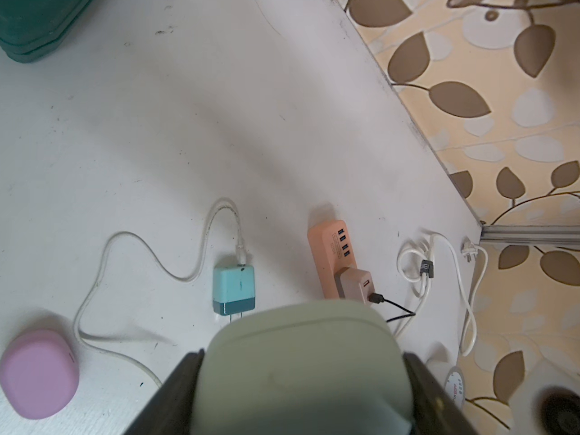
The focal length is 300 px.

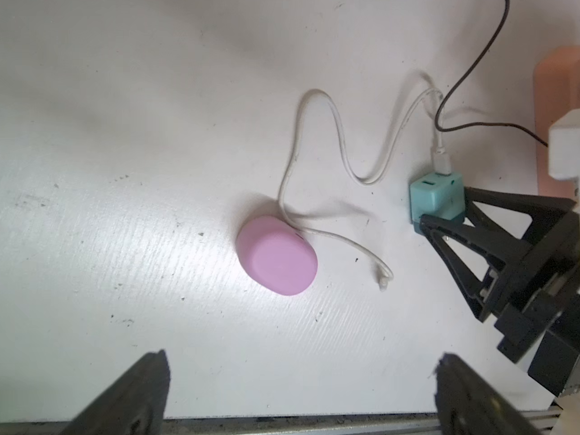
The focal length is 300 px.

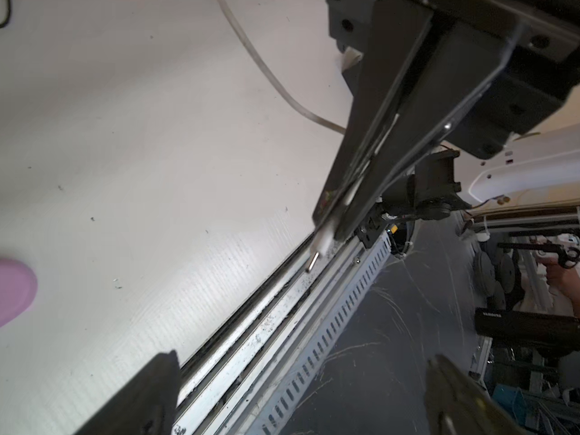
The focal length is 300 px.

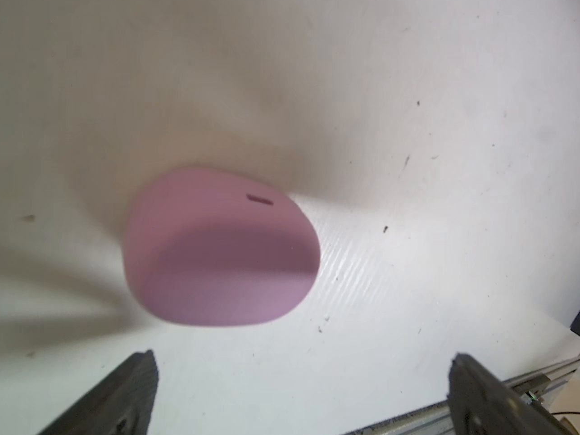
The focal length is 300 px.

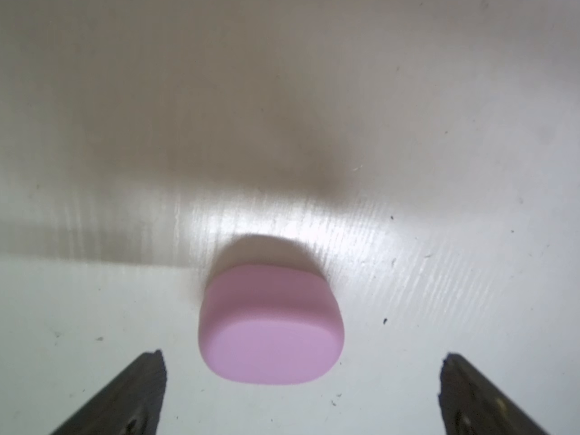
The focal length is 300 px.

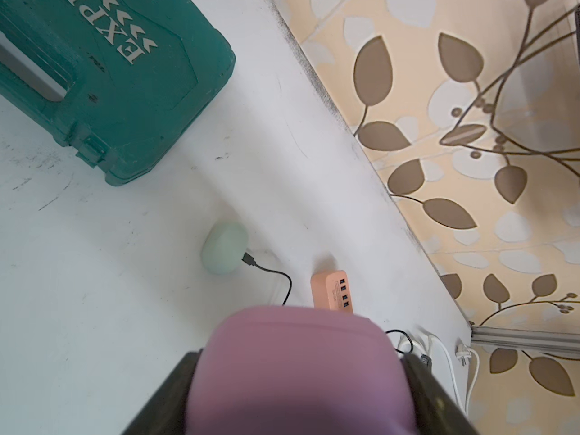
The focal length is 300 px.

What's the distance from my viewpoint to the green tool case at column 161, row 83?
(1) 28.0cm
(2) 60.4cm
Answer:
1
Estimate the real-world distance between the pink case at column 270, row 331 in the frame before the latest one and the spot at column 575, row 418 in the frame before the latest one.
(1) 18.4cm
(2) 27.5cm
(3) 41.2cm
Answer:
2
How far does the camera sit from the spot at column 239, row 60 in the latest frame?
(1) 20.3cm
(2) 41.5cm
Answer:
2
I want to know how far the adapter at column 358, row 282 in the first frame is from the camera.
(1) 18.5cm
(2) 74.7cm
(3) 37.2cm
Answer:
3
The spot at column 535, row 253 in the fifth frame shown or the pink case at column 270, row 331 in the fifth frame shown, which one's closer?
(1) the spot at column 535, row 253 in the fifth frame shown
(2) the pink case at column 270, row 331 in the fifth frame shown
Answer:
2
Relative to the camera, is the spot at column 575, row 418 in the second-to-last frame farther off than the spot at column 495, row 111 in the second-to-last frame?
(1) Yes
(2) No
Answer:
1
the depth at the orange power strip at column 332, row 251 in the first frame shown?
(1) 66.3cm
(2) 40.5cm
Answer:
2
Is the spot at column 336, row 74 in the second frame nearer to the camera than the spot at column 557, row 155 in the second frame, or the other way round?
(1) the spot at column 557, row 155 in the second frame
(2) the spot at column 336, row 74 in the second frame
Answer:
1
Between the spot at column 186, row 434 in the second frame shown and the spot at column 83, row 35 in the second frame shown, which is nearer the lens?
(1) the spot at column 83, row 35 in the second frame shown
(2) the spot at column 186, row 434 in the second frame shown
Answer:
1
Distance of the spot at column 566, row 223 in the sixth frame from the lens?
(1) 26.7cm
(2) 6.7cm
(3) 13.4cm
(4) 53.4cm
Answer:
4
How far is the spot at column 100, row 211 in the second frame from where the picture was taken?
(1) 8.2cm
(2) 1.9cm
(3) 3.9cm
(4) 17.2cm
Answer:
4
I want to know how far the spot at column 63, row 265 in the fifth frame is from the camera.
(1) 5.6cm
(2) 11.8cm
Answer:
2
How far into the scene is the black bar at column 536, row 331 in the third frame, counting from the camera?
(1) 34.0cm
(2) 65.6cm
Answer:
2
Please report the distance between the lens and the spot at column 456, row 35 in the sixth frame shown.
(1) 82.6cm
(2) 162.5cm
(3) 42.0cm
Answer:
3
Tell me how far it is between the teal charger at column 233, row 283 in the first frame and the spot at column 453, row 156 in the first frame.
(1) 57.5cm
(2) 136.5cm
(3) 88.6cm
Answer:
1
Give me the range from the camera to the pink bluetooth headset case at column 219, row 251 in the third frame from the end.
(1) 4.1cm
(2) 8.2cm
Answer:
2
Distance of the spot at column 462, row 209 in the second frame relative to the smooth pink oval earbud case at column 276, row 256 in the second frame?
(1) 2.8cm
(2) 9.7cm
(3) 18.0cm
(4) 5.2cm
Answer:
3
